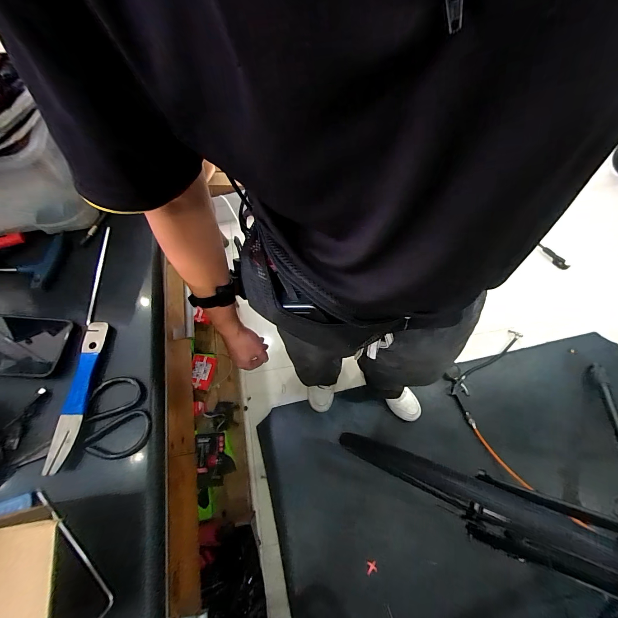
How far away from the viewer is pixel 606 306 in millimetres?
1472

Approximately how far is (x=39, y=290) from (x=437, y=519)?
129.1cm

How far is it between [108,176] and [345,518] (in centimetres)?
121.5

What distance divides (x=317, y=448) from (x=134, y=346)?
2.970 ft

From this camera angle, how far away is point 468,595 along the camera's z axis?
97.7 centimetres

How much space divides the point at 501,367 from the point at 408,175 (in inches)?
58.93

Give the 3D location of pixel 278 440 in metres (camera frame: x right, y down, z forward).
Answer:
(-0.119, 0.503, 1.140)

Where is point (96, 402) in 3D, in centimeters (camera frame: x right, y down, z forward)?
(-25.9, 11.4, 36.3)

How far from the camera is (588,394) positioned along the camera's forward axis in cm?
122.6

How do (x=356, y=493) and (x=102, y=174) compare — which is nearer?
(x=102, y=174)

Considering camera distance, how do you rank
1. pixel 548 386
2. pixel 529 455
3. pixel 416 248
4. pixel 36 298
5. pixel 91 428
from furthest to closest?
pixel 548 386, pixel 529 455, pixel 36 298, pixel 91 428, pixel 416 248

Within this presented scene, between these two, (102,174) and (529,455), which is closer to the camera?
(102,174)

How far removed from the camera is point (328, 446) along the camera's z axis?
1.123 meters

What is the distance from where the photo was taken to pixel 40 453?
354 mm

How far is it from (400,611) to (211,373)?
1.000m

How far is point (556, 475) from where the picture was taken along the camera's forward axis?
1111 millimetres

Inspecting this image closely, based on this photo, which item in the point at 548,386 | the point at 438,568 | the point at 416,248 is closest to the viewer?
the point at 416,248

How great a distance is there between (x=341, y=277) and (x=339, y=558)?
1.156m

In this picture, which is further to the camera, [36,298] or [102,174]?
[36,298]

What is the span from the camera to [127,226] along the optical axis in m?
0.459

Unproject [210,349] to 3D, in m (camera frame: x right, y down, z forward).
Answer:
(-0.367, 0.153, 1.113)

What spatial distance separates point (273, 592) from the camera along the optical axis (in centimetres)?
96.2

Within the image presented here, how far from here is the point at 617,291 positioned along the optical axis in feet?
4.909
